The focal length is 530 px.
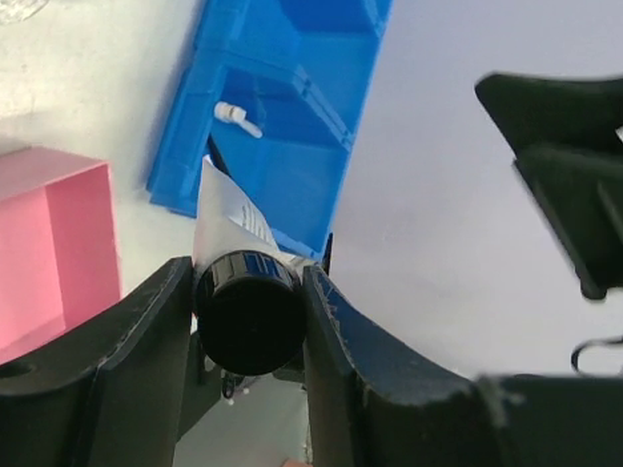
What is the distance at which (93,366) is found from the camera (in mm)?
73

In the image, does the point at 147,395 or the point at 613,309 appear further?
the point at 613,309

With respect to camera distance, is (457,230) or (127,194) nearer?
(127,194)

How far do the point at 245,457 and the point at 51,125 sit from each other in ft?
2.164

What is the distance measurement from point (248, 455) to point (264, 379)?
13.1 centimetres

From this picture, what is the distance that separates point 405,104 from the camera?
0.850 m

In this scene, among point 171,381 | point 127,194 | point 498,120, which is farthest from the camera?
point 127,194

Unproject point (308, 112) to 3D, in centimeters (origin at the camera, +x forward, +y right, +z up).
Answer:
(54.7, -0.4, 12.7)

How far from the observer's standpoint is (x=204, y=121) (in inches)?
18.21

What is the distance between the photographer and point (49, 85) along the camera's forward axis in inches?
14.42

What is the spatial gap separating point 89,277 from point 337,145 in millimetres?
347

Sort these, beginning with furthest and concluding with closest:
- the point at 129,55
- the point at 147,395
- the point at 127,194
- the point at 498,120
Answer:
the point at 127,194
the point at 129,55
the point at 498,120
the point at 147,395

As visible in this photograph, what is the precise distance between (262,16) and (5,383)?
611mm

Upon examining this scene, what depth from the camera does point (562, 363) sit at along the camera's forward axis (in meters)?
0.875

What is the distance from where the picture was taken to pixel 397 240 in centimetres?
92.6

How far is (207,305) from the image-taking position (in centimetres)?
12.4

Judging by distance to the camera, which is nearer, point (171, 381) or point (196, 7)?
point (171, 381)

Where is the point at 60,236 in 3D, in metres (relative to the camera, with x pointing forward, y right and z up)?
(0.389, -0.194, -0.002)

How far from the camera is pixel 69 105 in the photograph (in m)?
0.387

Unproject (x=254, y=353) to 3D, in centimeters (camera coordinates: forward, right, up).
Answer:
(12.9, -1.4, -2.9)

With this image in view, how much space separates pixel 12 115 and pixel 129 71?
0.397 feet

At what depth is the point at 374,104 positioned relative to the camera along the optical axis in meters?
0.869

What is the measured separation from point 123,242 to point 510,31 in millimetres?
616
